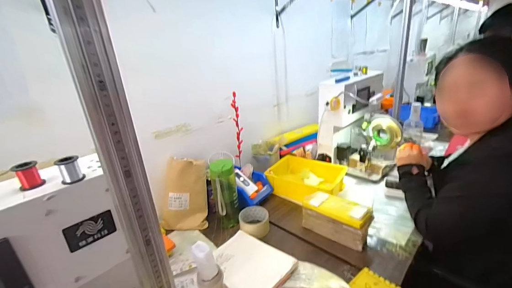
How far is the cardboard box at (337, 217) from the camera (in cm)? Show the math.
Endpoints: (302, 207), (368, 230)
Physical span ~ 18.3 cm
Span in pixels = sqrt((368 - 302)**2 + (230 - 207)**2) = 70 px
Focal length ~ 260 px
Distance = focal length * physical span / span in pixels = 260 * 18.3 / 70 = 68.0 cm
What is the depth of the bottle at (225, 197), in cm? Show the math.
Endpoints: (219, 159), (228, 228)
Physical span ~ 19.8 cm
Span in pixels = sqrt((228 - 219)**2 + (228 - 159)**2) = 70 px
Distance = focal length * physical span / span in pixels = 260 * 19.8 / 70 = 73.5 cm
